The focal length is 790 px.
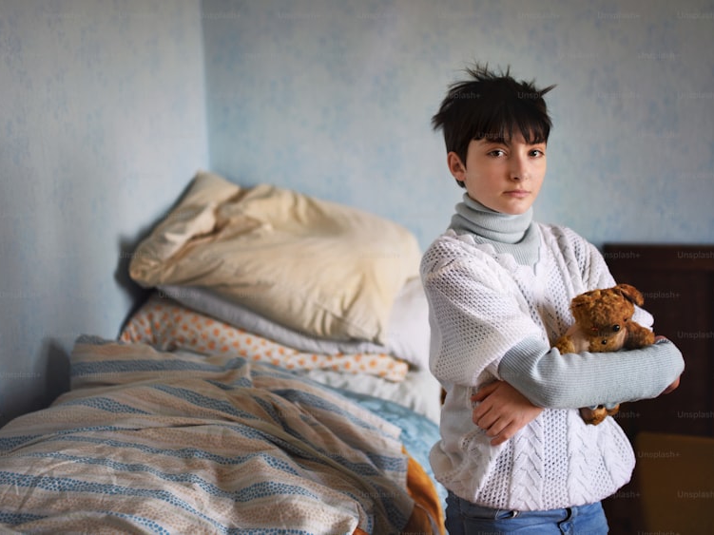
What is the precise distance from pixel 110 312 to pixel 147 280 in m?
0.13

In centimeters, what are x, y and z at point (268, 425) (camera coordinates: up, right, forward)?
(-30, -17, 150)

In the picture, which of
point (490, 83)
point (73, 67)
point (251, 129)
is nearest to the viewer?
point (490, 83)

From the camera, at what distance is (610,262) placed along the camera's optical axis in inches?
103

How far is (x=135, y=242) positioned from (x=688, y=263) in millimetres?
1705

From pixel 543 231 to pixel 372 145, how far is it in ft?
4.74

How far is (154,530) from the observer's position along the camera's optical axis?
3.63 ft

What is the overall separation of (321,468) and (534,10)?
1778 mm

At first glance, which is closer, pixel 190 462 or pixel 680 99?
pixel 190 462

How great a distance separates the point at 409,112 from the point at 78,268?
1.28 meters

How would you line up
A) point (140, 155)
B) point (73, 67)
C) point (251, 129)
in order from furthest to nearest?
1. point (251, 129)
2. point (140, 155)
3. point (73, 67)

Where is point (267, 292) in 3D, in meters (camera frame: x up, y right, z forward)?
(-0.07, -0.24, 2.13)

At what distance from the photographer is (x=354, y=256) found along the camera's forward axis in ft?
7.46

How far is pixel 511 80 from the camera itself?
1311 millimetres

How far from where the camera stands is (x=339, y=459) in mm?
1498

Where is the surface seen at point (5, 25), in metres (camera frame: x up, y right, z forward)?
(0.50, -0.72, 1.61)

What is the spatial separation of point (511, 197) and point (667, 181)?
153 cm

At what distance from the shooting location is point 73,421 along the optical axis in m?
1.49

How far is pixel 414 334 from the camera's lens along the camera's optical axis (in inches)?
87.6

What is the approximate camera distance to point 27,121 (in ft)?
5.57

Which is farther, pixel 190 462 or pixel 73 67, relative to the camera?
pixel 73 67

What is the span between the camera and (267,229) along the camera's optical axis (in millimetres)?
2343

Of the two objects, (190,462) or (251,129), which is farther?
(251,129)
